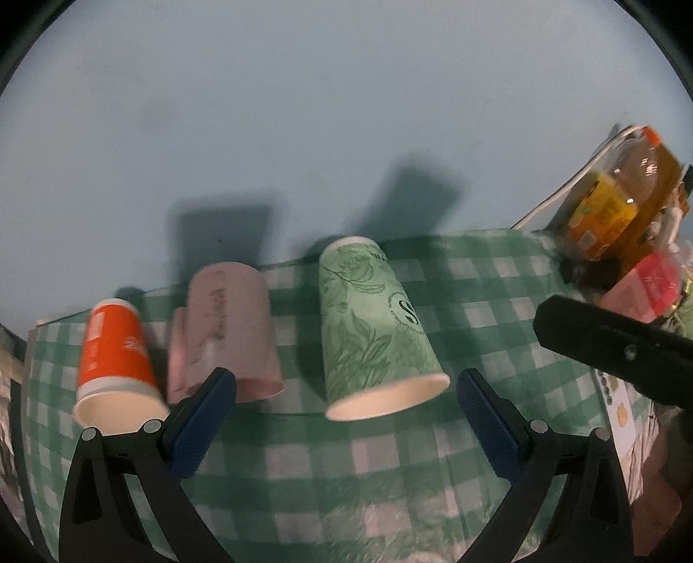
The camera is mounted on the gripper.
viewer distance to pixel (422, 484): 0.17m
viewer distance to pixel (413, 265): 0.28m
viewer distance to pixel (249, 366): 0.15m
